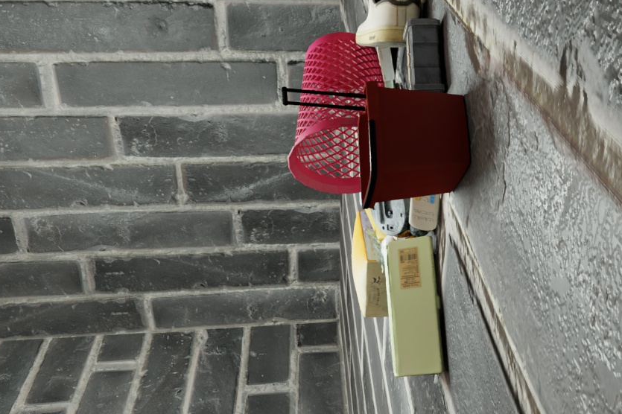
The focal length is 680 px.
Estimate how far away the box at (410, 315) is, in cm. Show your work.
Opposite edges: (407, 238), (419, 375)
Physical span ~ 19.1 cm
Span in the image = sqrt((419 - 407)**2 + (375 - 238)**2) = 138 px
Depth = focal length * physical span / span in the image = 680 * 19.1 / 138 = 94.1 cm
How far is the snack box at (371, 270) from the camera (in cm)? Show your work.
Opposite edges: (360, 209), (375, 317)
Physical span ~ 23.0 cm
Span in the image = sqrt((375 - 360)**2 + (317 - 209)**2) = 109 px
Depth = focal length * physical span / span in the image = 680 * 23.0 / 109 = 143.5 cm
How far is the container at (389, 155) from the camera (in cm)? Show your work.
Opposite edges: (282, 102), (465, 102)
Physical span ~ 20.9 cm
Span in the image = 465 - 282 = 183 px
Depth = focal length * physical span / span in the image = 680 * 20.9 / 183 = 77.7 cm
